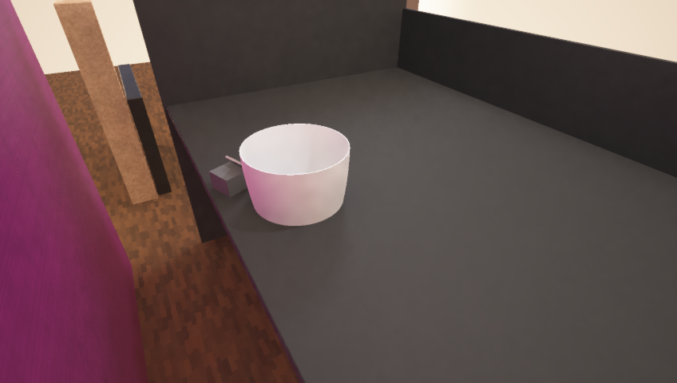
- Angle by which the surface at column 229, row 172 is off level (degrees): 0°
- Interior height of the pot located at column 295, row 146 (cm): 13.7 cm
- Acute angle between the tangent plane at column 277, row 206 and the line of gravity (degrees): 6°
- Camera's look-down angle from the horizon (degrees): 35°
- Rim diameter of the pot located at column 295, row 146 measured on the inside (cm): 24.1 cm
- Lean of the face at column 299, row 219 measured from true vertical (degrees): 8°
